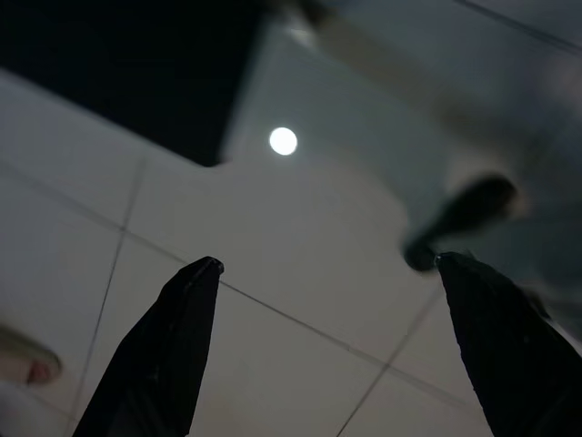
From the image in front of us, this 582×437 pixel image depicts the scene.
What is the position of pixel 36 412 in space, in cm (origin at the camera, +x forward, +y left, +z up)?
(103.6, 72.1, -54.9)

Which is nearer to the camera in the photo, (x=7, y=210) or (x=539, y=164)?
(x=539, y=164)

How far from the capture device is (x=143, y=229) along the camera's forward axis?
750 mm

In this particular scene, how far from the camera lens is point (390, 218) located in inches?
23.91

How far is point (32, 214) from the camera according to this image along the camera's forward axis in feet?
2.730

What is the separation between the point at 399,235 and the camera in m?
0.614

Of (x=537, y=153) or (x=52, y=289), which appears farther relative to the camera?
(x=52, y=289)

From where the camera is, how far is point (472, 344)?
3.45 inches

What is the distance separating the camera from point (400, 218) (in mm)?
604

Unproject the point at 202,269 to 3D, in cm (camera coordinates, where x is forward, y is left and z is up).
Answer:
(10.0, 2.5, -1.4)

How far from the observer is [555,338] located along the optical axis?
68 millimetres

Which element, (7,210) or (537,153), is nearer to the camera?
(537,153)

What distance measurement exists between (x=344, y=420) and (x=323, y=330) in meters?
0.230

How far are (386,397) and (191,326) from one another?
0.760 m

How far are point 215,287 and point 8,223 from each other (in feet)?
3.188

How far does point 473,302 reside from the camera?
0.088m

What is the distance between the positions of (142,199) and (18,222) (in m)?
0.357

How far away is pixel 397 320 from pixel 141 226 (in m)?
0.528

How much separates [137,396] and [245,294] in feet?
2.201

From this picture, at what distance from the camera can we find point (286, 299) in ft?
2.312

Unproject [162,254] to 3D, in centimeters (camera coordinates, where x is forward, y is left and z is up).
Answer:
(75.7, 26.9, -7.6)
